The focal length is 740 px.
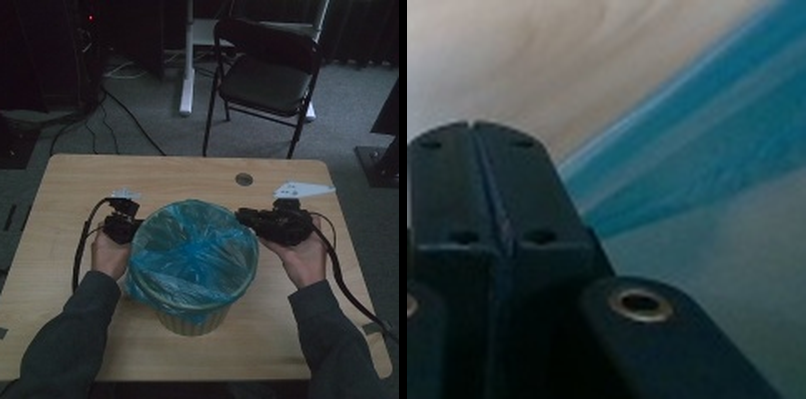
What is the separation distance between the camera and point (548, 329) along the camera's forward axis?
85 mm

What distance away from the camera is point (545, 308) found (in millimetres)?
85

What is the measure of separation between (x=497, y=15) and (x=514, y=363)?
0.205 m

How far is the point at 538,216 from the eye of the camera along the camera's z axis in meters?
0.090

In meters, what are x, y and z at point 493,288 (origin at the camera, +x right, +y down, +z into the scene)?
(-0.013, 0.010, 0.083)

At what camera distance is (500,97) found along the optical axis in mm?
250

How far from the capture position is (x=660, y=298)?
80 mm

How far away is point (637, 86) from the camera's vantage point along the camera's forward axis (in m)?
0.292

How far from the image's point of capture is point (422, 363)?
0.064m

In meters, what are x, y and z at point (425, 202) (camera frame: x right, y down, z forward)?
(-0.022, 0.001, 0.091)

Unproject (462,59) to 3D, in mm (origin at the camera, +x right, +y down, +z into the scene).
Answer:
(-49, -48, 250)

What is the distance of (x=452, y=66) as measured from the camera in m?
0.245

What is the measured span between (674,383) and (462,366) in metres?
0.027

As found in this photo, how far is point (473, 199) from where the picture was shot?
0.306 feet

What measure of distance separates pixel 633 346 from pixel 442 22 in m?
0.205
